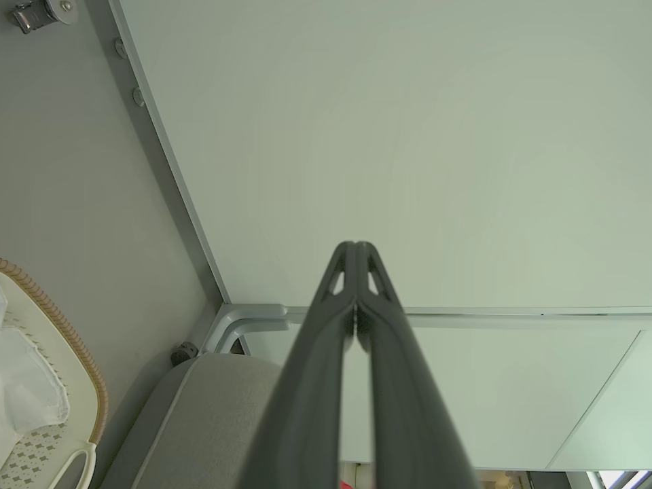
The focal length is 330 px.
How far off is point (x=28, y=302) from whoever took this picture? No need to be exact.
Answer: 34 centimetres
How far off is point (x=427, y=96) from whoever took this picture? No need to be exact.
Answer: 61 centimetres
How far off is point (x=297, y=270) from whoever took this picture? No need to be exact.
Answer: 85 centimetres
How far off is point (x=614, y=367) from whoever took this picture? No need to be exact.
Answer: 85 centimetres
